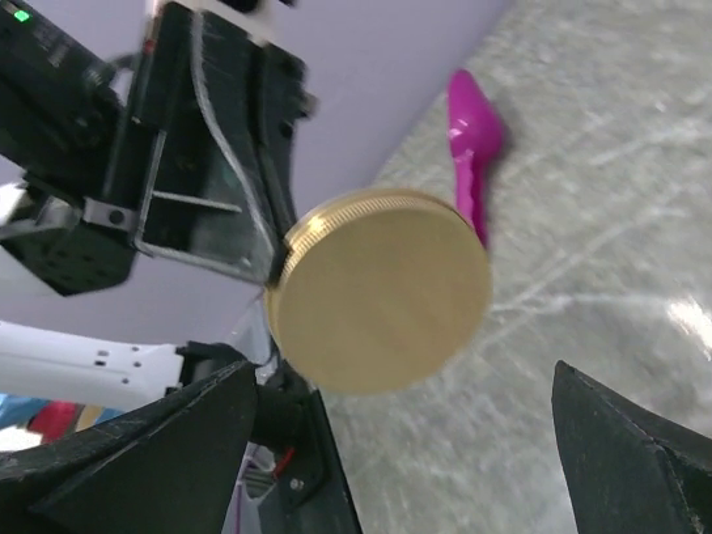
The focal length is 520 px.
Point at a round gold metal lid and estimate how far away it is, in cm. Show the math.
Position in the image: (381, 293)
Edge pixels: (277, 339), (477, 239)
Size in pixels = sqrt((477 - 277)^2 + (339 - 239)^2) = 224 px
True size ≈ 7.8 cm
Depth = focal length * true size / size in pixels = 520 * 7.8 / 224 = 18.1 cm
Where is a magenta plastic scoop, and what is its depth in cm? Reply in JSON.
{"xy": [475, 124], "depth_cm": 50.3}
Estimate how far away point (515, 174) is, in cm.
50.5
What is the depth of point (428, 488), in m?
0.420
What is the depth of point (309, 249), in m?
0.162
